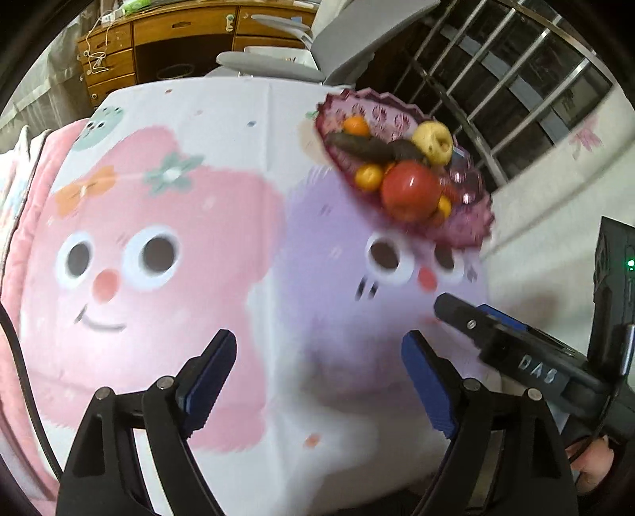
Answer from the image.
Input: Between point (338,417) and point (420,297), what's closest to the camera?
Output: point (338,417)
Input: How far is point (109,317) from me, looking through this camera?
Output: 172 mm
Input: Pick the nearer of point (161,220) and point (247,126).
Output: point (161,220)
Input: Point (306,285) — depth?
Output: 240 mm
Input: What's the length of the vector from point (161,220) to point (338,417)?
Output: 269 mm
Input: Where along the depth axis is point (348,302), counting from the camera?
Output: 246 mm
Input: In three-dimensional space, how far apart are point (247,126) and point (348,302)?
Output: 274 mm
